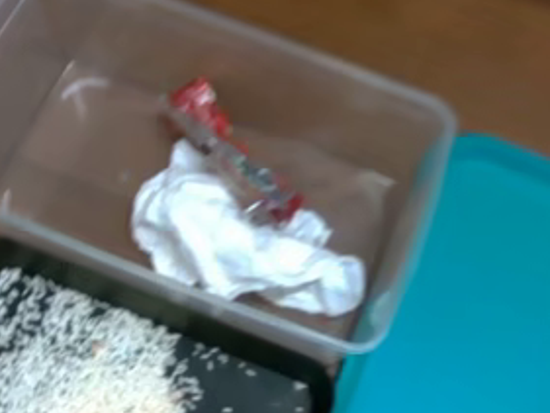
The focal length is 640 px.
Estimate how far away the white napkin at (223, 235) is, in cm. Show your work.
Physical size ≈ 17.4 cm
Edges: (142, 190), (352, 307)
Size in the image = √((352 - 142)² + (307 - 190)²) = 240 px
Distance from the camera = focal length × physical size / size in the image = 640 × 17.4 / 240 = 46.4 cm
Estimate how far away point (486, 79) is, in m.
0.553
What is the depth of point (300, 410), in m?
0.453
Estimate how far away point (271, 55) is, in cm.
43.9
